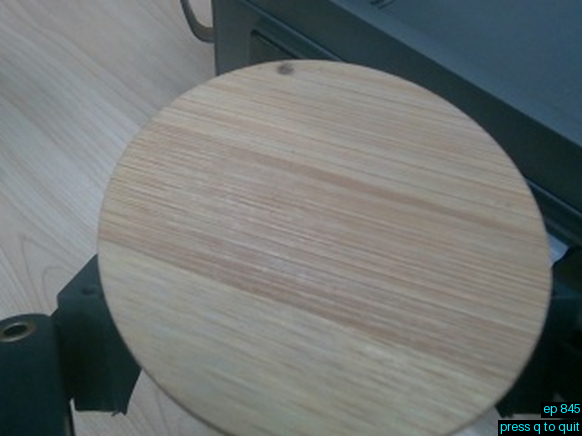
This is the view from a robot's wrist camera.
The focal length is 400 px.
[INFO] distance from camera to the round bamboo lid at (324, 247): 7cm.
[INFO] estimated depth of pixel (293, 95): 8cm.
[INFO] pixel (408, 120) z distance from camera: 8cm.
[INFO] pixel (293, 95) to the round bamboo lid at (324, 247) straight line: 3cm.
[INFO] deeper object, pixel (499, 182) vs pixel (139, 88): Pixel (139, 88).
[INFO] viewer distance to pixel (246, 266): 7cm.
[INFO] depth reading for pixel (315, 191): 7cm.
